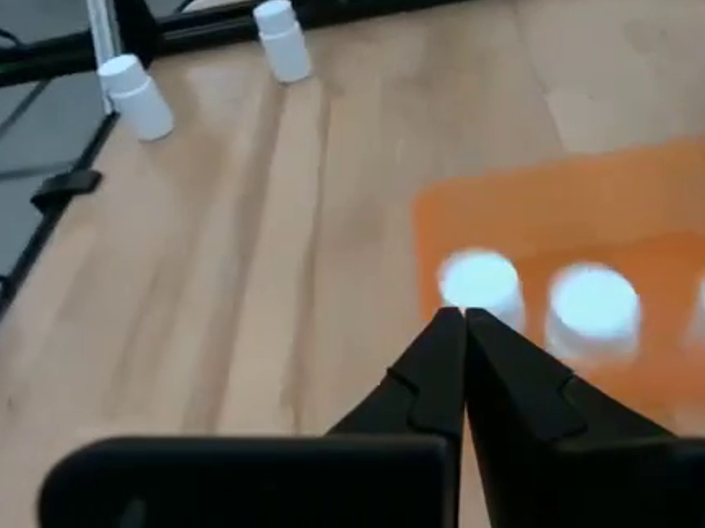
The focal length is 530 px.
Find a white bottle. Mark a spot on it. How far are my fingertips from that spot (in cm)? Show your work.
Where the fingertips would meet: at (459, 327), depth ≈ 10.9 cm
White bottle: at (281, 38), depth ≈ 50.0 cm
Ahead = object depth − fingertip depth = 50.0 − 10.9 = 39.1 cm
Right of the fingertips ≈ -13.2 cm
Down from the fingertips ≈ -21.0 cm
Straight-line distance = √(ahead² + right² + down²) = √(39.1² + (-13.2)² + (-21.0)²) = 46.3 cm
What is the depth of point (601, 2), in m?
0.542
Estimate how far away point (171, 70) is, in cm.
60.2
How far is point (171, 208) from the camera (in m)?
0.423
